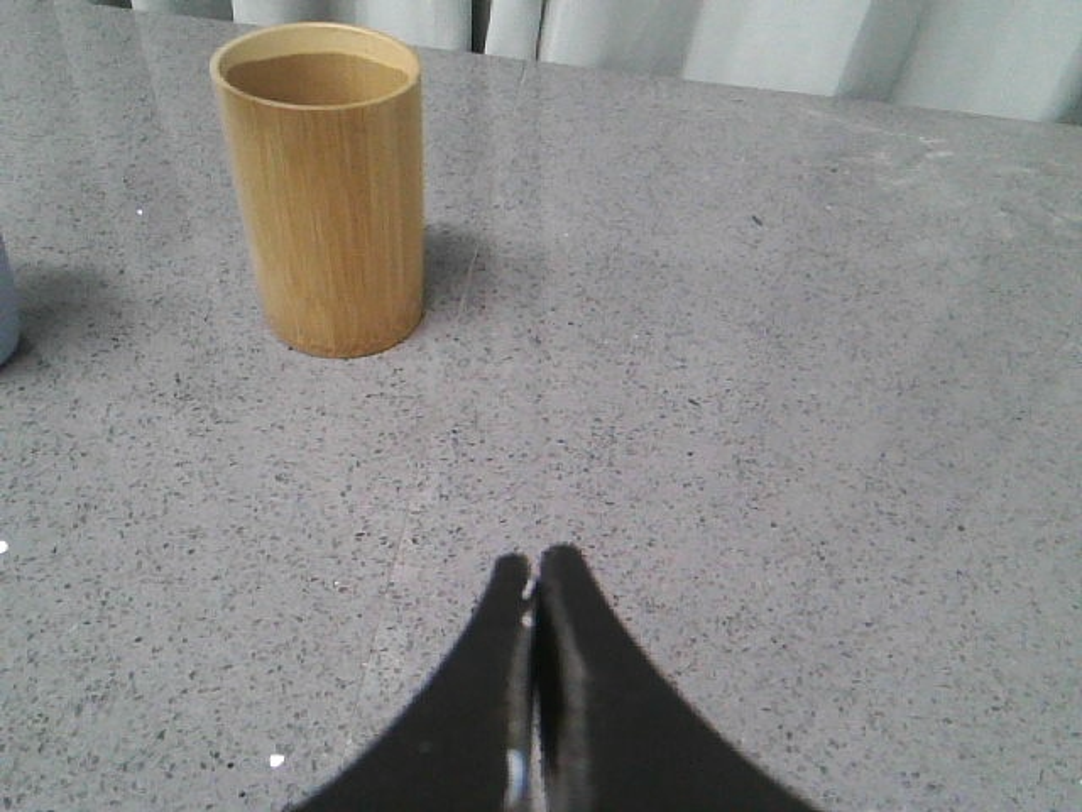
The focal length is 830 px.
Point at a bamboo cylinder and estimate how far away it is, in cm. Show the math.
Location: (344, 219)
Edge pixels: (240, 208), (421, 168)
Span in pixels = √((421 - 240)² + (208 - 168)²) = 185 px
Actual span ≈ 7.8 cm
Distance = focal length · actual span / span in pixels = 830 · 7.8 / 185 = 35.0 cm
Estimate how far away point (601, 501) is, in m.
0.356
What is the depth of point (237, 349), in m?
0.402
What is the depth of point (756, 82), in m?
0.678
